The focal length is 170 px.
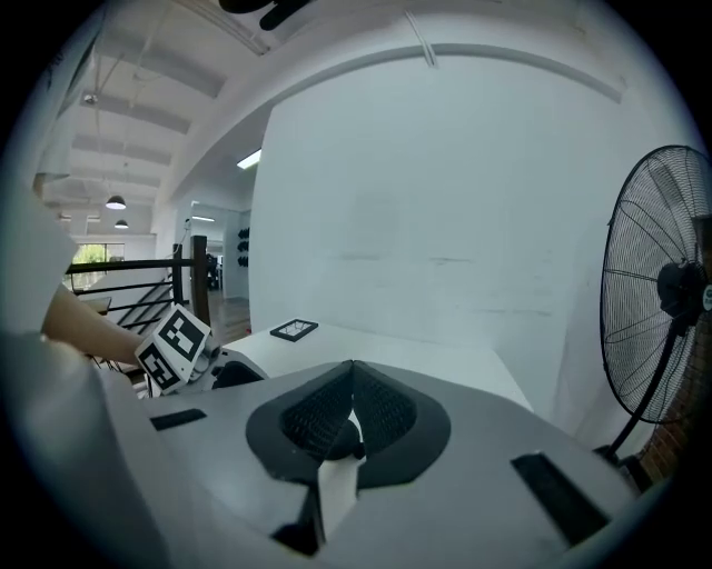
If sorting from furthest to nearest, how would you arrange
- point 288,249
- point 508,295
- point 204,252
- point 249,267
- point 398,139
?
point 204,252, point 249,267, point 288,249, point 398,139, point 508,295

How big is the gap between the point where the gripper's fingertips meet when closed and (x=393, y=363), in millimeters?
370

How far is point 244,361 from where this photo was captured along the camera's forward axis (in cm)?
22.7

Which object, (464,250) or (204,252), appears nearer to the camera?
(464,250)

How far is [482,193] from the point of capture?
0.43 metres

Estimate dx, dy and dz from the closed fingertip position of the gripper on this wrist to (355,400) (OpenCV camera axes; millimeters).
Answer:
(8, 25, -12)

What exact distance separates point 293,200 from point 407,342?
2.578 feet

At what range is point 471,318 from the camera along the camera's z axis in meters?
0.47

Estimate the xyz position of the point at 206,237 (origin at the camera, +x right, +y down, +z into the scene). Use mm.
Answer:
(-1691, -493, 1515)

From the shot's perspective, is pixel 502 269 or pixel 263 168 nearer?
pixel 502 269

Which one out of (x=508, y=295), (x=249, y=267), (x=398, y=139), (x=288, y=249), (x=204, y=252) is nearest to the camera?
(x=508, y=295)

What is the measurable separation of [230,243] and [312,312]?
4705 millimetres

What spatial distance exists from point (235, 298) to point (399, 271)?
192.64 inches

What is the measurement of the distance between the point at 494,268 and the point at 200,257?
2.43 metres

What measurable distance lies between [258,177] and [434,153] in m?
0.96

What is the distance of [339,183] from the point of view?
630mm

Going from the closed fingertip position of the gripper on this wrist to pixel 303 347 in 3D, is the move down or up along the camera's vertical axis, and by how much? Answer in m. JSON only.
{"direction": "down", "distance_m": 0.153}

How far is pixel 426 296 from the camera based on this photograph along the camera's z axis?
1.730 feet

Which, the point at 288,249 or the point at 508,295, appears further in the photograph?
the point at 288,249

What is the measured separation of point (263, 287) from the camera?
0.85 meters

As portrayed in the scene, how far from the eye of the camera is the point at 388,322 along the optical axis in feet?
1.91

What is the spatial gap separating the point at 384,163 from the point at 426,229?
30.1 centimetres

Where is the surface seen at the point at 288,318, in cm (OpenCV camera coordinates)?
(-32.2, 18.7, 77.9)

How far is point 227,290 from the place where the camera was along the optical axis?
3.90 m

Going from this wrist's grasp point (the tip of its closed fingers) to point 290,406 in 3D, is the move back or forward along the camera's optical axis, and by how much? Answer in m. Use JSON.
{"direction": "back", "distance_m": 0.050}

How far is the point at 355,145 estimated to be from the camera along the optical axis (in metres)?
0.59

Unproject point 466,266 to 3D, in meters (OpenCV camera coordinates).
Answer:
(0.354, -0.045, 0.471)
